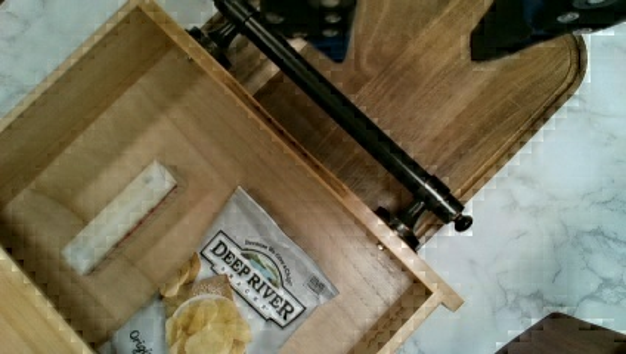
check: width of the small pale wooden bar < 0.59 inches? no
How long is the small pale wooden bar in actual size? Approximately 4.7 inches.
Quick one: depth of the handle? The camera is 15.0 inches from the handle.
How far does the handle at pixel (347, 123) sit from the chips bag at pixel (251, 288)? Around 6.4 inches.
